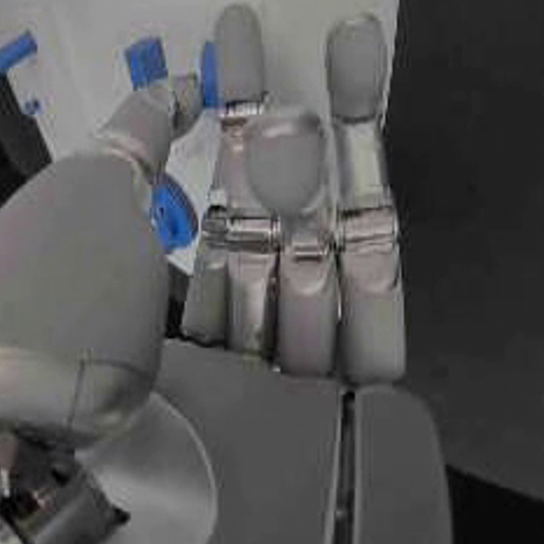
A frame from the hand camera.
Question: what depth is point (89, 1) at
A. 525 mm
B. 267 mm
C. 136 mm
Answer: C.

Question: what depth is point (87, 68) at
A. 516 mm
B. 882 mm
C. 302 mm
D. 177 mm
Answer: D.

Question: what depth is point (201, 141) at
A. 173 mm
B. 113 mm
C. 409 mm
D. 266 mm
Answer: A.

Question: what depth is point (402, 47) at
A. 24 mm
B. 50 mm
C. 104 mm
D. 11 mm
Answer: C.

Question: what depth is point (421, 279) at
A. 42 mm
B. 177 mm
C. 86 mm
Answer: B.

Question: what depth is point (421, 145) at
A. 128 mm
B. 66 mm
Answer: A.

